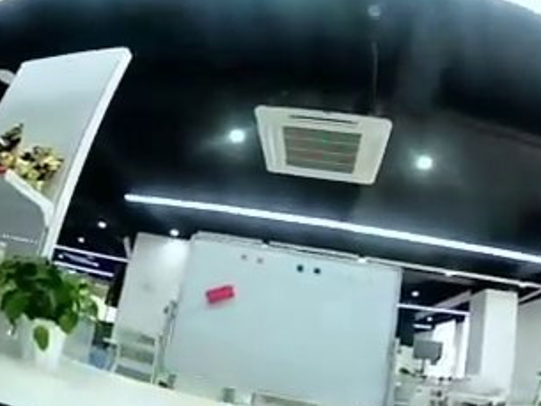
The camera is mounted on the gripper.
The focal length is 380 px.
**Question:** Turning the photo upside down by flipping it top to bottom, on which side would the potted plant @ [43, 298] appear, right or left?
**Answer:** Left.

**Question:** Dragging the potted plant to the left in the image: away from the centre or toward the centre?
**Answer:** Away from the centre.

